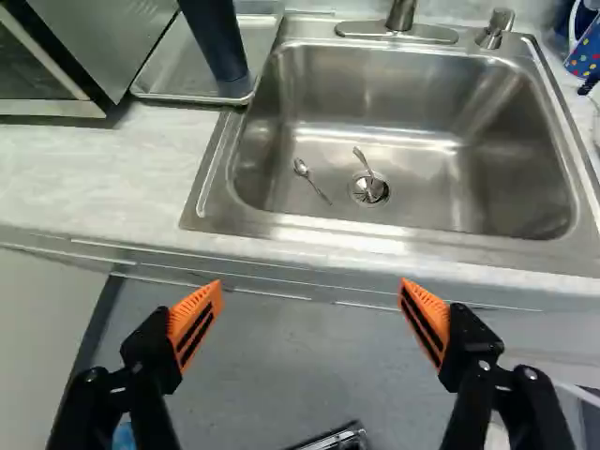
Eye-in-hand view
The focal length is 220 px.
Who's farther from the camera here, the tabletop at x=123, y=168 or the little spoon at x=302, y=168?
little spoon
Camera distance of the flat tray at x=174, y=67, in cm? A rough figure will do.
45
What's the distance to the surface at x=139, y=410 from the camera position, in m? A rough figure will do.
0.09
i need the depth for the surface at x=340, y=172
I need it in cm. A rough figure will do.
60
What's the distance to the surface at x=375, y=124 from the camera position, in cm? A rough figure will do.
60
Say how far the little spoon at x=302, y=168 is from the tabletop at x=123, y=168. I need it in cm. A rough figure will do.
37
